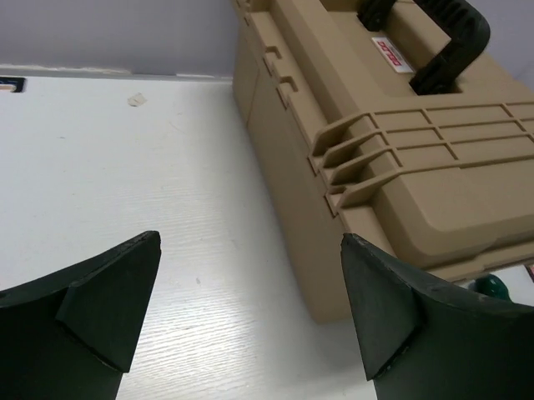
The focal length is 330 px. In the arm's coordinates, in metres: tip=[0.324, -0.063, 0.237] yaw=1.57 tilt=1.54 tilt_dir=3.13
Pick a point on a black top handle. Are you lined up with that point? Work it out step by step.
Black top handle: pixel (456, 17)
Spot straight below the gripper: (204, 353)
Gap right in the image ≈ 0.161 m
Gap up in the image ≈ 0.209 m
Image right, in the arm's axes = (cos(yaw), sin(yaw)) = (cos(1.57), sin(1.57)) = (0.001, 1.000)
Image up, in the arm's axes = (-sin(yaw), cos(yaw)) = (-1.000, 0.001)
Move = gap right × image right + gap up × image up = 0.161 × (0.001, 1.000) + 0.209 × (-1.000, 0.001) = (-0.209, 0.161) m
New position = tip + move = (0.324, -0.063) + (-0.209, 0.161) = (0.115, 0.098) m
Length of the move = √((-0.209)² + 0.161²) = 0.264 m
Lined up (within 0.02 m)? 0.264 ≥ 0.02, so no
